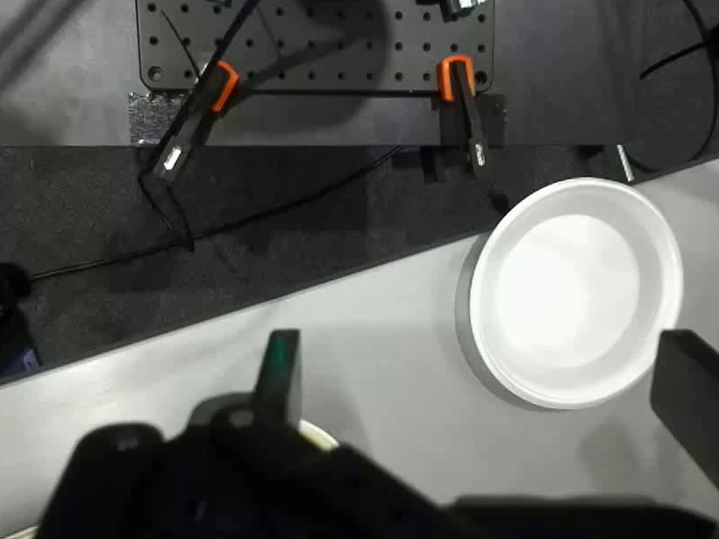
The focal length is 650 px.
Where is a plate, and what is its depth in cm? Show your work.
Position in the image: (569, 294)
Endpoints: (515, 395), (635, 190)
Size in pixels = sqrt((635 - 515)^2 + (395 - 190)^2) = 238 px
True size: about 22.5 cm
Depth = focal length * true size / size in pixels = 650 * 22.5 / 238 = 61.4 cm
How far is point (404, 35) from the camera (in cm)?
57.0
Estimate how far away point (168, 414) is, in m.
0.586
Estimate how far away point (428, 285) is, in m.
0.622
